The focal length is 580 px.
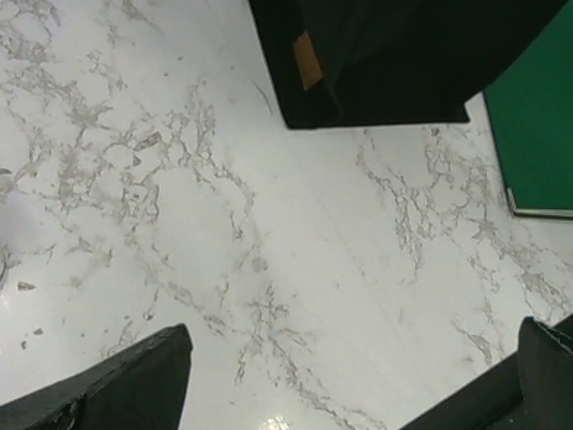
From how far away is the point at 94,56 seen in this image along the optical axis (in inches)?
20.15

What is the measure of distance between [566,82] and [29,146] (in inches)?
21.69

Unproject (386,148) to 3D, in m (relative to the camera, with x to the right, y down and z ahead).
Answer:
(0.098, -0.064, 0.558)

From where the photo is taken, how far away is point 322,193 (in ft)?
1.69

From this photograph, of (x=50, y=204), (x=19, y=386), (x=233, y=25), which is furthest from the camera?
(x=233, y=25)

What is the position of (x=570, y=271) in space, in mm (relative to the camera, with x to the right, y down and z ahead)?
(294, 57, 558)

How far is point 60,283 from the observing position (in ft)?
1.38

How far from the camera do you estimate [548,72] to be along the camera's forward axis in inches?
25.28

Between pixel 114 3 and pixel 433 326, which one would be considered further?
pixel 114 3

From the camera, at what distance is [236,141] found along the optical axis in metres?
0.51

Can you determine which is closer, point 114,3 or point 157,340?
point 157,340

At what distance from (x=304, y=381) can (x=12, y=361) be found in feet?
0.66

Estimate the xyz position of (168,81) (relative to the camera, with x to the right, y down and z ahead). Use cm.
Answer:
(-10.0, -11.4, 52.2)

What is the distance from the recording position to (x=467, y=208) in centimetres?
55.5

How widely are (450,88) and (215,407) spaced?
0.34 m

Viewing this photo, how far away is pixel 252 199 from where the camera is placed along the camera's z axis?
492 millimetres

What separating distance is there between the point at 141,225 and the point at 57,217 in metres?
0.06

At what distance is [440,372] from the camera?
0.47 m

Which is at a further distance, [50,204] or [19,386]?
[50,204]

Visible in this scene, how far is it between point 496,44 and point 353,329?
0.851 feet

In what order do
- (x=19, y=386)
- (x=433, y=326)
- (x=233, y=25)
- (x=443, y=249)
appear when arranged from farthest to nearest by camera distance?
(x=233, y=25) > (x=443, y=249) > (x=433, y=326) > (x=19, y=386)

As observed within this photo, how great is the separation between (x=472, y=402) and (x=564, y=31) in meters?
0.47

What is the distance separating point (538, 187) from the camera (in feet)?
1.88
